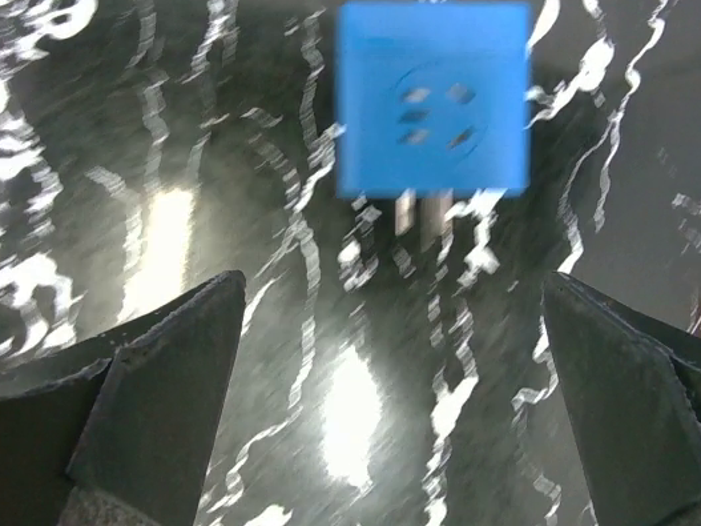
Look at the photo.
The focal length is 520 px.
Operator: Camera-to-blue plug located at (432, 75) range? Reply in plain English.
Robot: Seen from the camera, the blue plug located at (432, 75) lies at a depth of 6.2 inches.
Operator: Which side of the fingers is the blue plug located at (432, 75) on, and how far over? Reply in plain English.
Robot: Measured sideways from the fingers, the position of the blue plug located at (432, 75) is 0.5 inches to the right.
